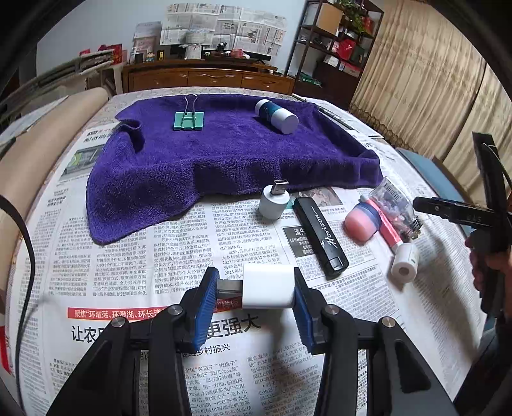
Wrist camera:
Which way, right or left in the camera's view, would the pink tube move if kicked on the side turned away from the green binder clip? left
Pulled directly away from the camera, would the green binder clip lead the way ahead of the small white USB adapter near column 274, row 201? yes
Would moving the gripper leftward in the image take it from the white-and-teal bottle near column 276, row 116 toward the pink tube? no
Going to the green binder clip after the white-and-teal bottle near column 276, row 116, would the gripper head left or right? left
